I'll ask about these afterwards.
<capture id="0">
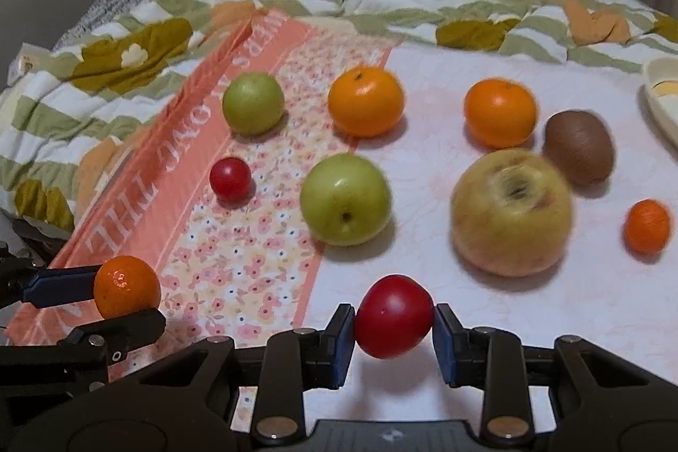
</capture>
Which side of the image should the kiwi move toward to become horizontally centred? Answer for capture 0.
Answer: left
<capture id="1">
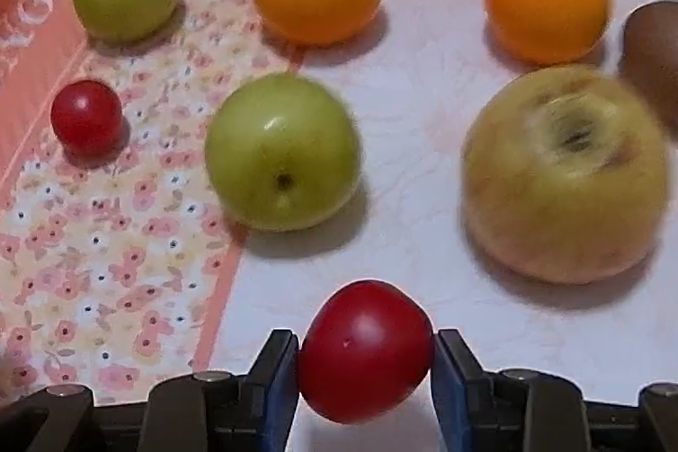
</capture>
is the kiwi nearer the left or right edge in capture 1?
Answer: right
